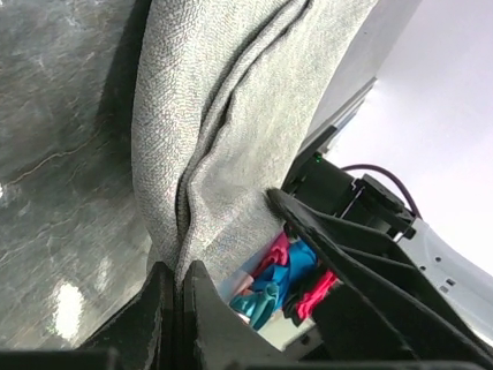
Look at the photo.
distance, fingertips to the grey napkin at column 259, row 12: 102 millimetres
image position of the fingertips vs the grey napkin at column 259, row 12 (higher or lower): lower
